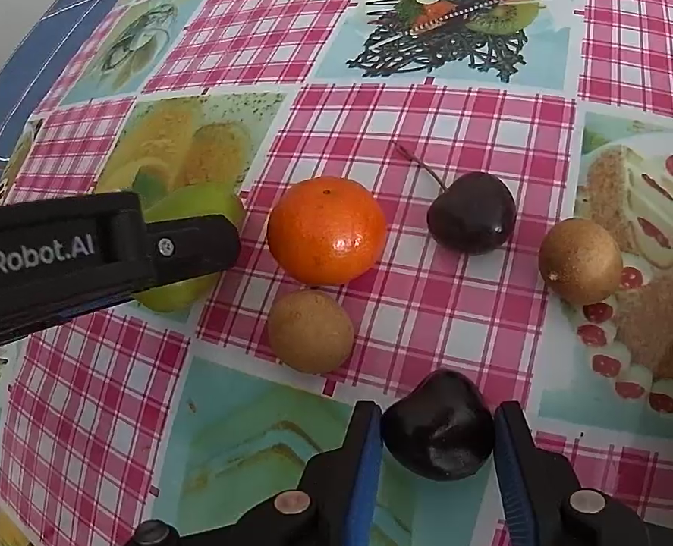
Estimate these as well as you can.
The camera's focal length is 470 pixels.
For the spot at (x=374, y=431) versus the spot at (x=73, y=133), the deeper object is the spot at (x=73, y=133).
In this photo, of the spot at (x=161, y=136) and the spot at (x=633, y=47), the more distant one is the spot at (x=161, y=136).
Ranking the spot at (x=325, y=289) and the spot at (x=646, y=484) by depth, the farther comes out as the spot at (x=325, y=289).
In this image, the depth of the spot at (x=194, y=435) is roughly 159 millimetres.
